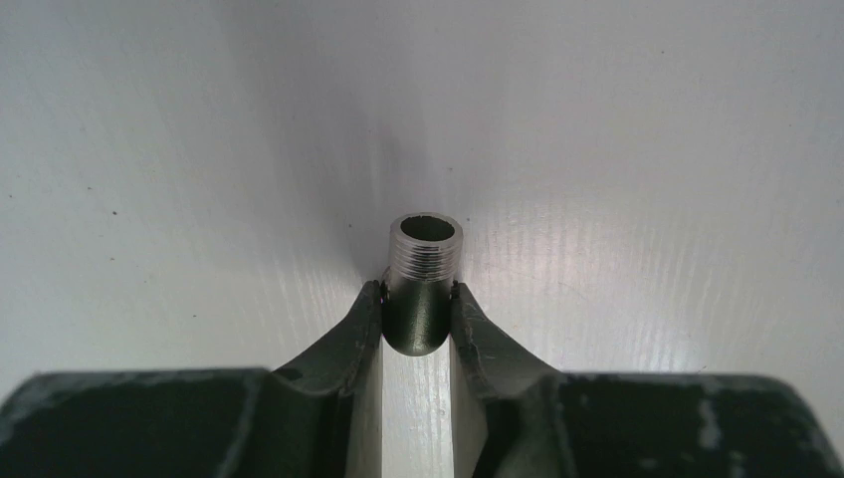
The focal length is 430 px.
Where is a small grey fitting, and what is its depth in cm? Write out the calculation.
Pixel: (426, 234)
Opposite edges: (385, 280), (450, 287)
Size in the image = √((450 − 385)² + (287 − 280)²) = 65 px
True size ≈ 1.9 cm
Distance from the camera = focal length × true size / size in the image = 430 × 1.9 / 65 = 12.6 cm
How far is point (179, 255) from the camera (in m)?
0.141
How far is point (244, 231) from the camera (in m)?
0.137
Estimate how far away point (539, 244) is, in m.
0.145
